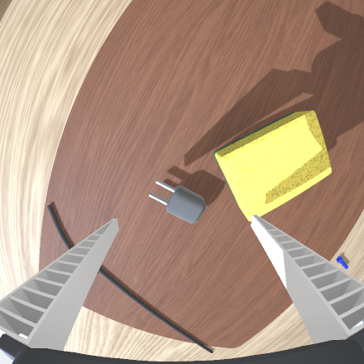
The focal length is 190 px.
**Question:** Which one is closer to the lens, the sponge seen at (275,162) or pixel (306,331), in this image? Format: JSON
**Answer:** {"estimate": "sponge seen at (275,162)"}

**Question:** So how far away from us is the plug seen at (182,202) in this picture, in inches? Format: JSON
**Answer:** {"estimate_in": 5.8}

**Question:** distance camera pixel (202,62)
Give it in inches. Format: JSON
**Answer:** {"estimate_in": 5.5}

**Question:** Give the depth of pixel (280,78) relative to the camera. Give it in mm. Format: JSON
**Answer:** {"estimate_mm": 140}

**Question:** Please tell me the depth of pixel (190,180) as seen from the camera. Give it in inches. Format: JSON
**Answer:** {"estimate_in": 6.6}

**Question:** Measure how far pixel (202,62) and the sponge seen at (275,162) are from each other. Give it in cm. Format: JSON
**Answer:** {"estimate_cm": 9.9}

